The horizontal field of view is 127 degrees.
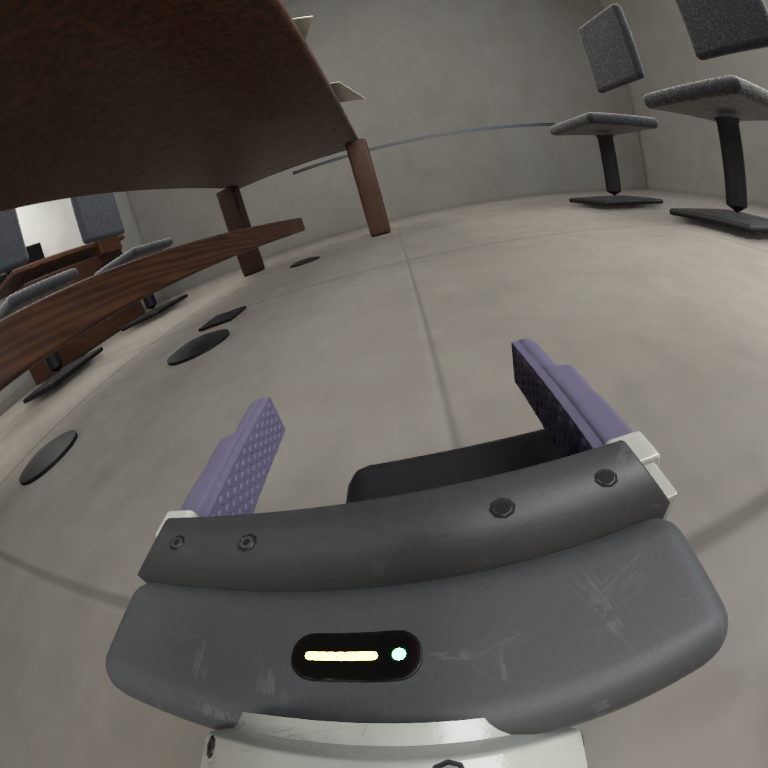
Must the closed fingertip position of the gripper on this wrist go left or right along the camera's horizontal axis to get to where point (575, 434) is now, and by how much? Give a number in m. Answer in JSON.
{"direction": "right", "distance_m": 0.051}

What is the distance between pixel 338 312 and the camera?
0.68m

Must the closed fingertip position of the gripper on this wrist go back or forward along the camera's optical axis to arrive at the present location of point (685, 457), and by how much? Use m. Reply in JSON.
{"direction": "forward", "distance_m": 0.019}

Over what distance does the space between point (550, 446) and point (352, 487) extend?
3.24 inches

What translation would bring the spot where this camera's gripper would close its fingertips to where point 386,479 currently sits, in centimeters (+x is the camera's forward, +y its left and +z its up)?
(-1.8, 0.2, -3.6)

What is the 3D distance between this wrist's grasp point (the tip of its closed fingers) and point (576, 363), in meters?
0.25

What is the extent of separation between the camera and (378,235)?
7.052 feet

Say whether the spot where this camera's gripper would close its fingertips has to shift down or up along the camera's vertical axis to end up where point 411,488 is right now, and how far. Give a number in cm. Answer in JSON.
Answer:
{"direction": "down", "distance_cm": 3.8}

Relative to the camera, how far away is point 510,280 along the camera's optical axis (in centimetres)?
59.4

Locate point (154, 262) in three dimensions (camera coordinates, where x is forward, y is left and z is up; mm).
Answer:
(640, 527, 279)

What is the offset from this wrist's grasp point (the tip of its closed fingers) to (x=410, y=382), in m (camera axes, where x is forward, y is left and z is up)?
(0.209, -0.025, 0.004)

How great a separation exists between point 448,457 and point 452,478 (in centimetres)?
1.2

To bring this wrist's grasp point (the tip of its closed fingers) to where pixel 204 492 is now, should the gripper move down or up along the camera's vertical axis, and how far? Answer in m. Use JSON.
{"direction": "down", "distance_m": 0.034}

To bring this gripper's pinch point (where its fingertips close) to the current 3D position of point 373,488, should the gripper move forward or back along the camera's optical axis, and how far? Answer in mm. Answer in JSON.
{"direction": "back", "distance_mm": 20}

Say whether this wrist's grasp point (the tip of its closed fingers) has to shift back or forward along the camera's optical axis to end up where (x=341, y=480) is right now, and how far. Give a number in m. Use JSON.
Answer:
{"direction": "forward", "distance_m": 0.105}

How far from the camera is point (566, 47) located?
2354mm

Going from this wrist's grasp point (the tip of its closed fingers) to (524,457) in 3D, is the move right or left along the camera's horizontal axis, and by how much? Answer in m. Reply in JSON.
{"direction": "right", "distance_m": 0.051}

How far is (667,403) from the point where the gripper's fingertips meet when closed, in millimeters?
242

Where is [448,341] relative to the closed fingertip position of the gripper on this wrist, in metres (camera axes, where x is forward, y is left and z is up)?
(0.274, -0.078, 0.055)

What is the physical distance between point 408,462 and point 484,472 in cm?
3.3
